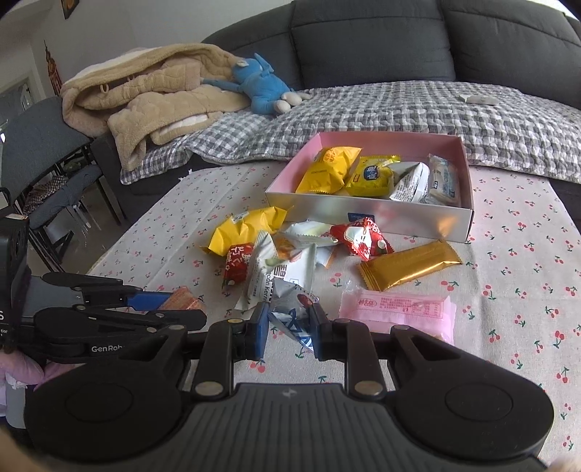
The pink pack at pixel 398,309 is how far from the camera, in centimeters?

18.9 cm

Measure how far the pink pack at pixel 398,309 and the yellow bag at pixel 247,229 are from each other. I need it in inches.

7.7 in

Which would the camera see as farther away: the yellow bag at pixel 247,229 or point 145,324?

the yellow bag at pixel 247,229

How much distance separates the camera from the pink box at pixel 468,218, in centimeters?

23.0 cm

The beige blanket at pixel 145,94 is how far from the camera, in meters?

0.764 m

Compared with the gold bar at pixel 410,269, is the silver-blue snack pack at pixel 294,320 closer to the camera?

yes

